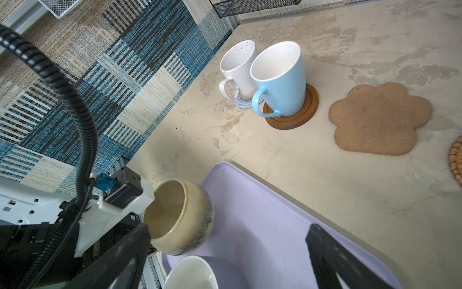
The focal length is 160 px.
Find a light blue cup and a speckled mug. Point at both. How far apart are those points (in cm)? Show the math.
Light blue cup: at (276, 68), depth: about 31.0 cm
Speckled mug: at (185, 195), depth: about 23.3 cm
Gap across the image: about 25.4 cm
Depth gap = 31.0 - 23.3 = 7.7 cm
Straight-line distance = sqrt(gap across the image^2 + depth gap^2) = sqrt(25.4^2 + 7.7^2) = 26.5 cm
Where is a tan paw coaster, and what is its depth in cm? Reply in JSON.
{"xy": [377, 117], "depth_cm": 24.5}
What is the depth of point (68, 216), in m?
0.172
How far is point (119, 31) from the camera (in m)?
0.521
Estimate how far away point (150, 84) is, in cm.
63.0
